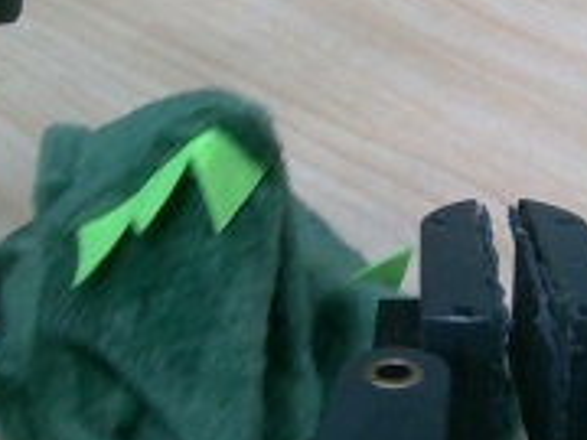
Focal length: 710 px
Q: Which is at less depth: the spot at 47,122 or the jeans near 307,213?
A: No jeans visible
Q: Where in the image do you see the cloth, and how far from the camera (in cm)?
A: 151,314, 10.7 centimetres
